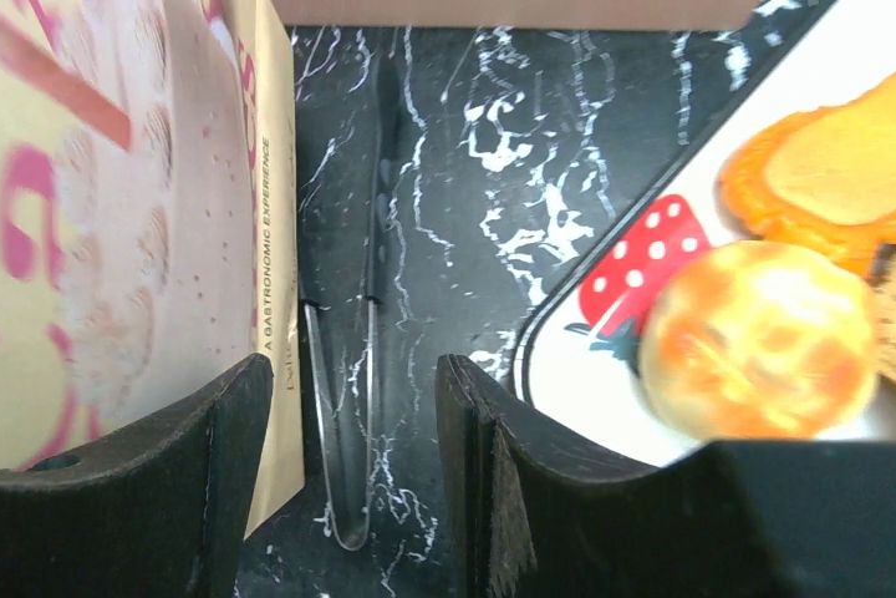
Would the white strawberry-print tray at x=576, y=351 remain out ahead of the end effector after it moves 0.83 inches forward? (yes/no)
Yes
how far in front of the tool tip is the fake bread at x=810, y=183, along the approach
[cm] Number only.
8.3
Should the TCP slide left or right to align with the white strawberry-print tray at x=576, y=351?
right
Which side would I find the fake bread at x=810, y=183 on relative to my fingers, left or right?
right
